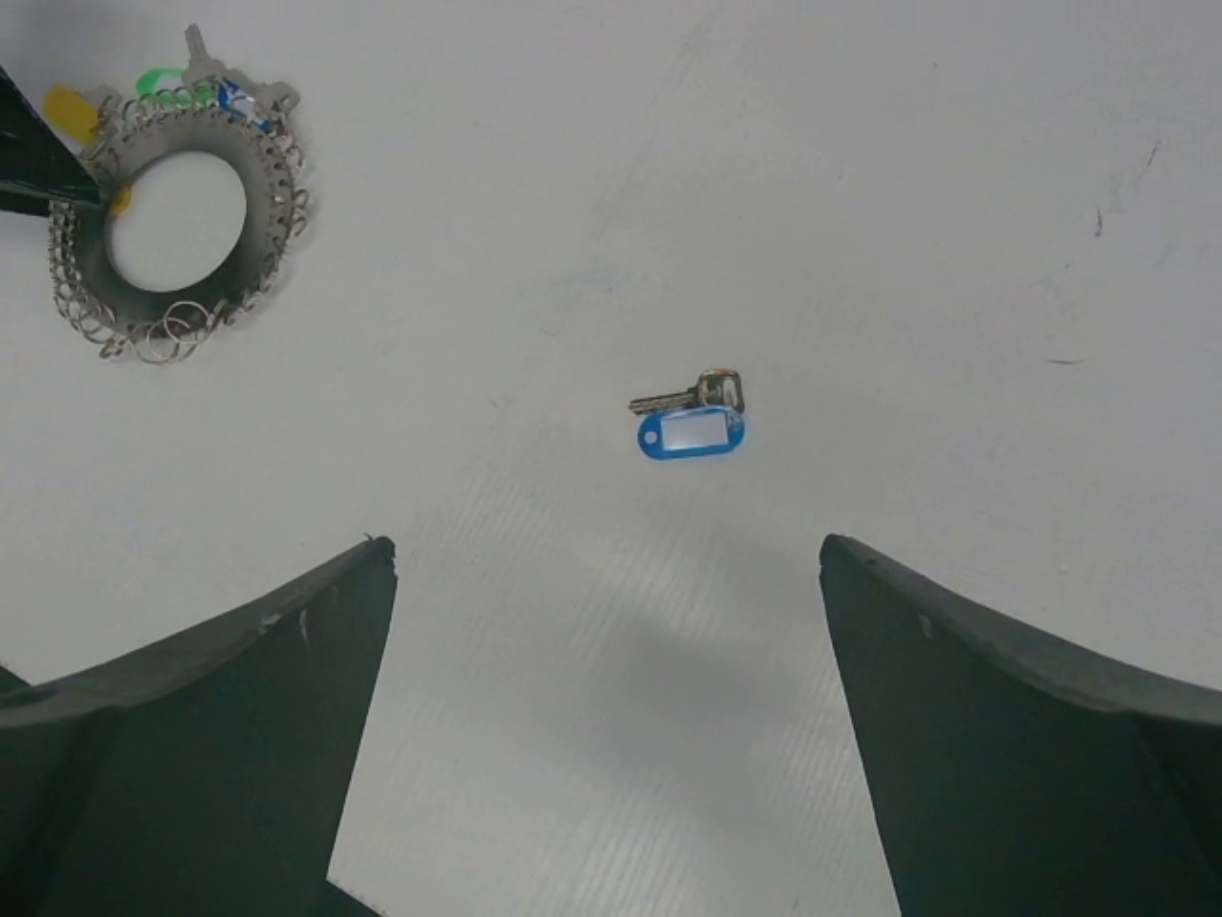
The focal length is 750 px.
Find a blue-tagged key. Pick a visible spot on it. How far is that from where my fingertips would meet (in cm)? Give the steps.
Where the fingertips would meet: pixel (606, 556), depth ≈ 14.9 cm
Blue-tagged key: pixel (701, 430), depth ≈ 34.1 cm
Forward = object depth - fingertip depth = 34.1 - 14.9 = 19.2 cm
Right of the fingertips ≈ 4.2 cm
Down from the fingertips ≈ -3.5 cm
Total distance = √(forward² + right² + down²) = √(19.2² + 4.2² + (-3.5)²) = 20.0 cm
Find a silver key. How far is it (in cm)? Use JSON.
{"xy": [718, 386], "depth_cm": 34.5}
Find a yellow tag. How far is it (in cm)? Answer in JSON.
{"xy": [65, 106], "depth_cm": 44.3}
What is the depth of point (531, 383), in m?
0.36
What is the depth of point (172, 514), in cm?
37.6
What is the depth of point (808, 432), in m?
0.34
